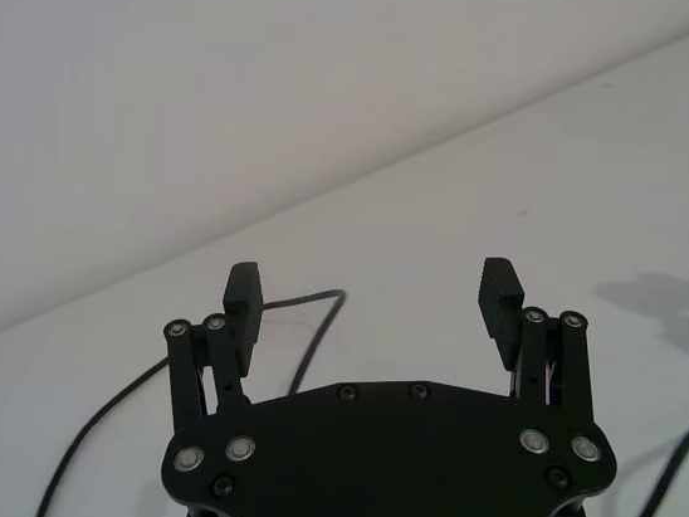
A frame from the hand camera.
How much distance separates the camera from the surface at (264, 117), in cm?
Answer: It's roughly 51.9 cm from the lens.
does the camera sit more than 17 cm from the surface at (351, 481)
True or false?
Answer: false
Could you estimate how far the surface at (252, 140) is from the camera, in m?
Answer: Close to 0.520 m.
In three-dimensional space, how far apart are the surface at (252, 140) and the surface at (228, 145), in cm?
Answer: Roughly 2.6 cm in a straight line.
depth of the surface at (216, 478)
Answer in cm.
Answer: It's 10.7 cm away.
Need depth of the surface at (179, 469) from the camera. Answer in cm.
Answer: The surface at (179, 469) sits about 10.7 cm away.
